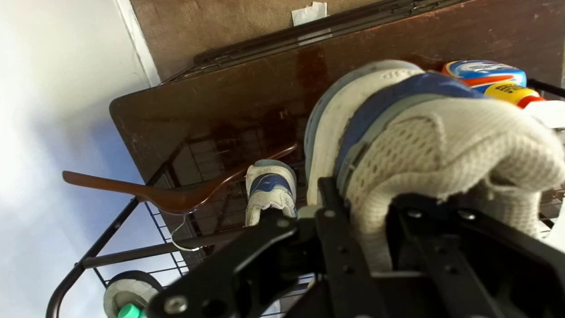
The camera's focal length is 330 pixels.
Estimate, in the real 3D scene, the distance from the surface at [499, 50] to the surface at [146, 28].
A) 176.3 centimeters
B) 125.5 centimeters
B) 125.5 centimeters
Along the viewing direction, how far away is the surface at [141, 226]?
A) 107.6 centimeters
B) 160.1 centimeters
A) 107.6 centimeters
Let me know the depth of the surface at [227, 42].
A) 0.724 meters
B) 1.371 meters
B) 1.371 meters
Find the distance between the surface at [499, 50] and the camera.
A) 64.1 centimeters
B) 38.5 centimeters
A) 64.1 centimeters
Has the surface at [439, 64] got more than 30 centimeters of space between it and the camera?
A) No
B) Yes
B) Yes
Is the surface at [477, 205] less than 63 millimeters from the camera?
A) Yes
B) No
B) No
